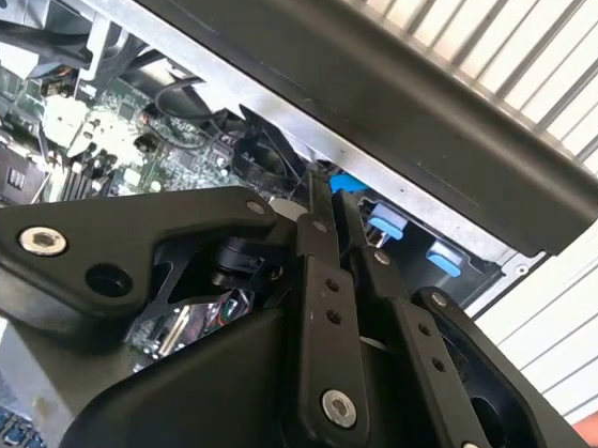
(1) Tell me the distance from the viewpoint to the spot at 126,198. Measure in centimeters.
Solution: I'd say 9.0 centimeters.
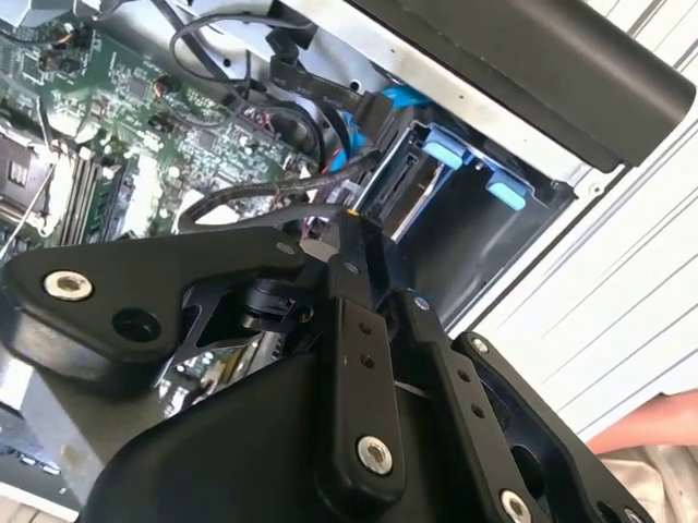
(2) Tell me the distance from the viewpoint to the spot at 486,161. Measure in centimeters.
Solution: I'd say 18.1 centimeters.
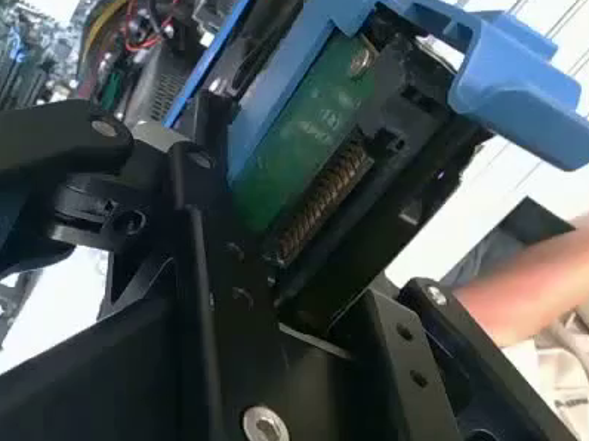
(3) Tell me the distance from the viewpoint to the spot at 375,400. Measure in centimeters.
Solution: I'd say 9.3 centimeters.
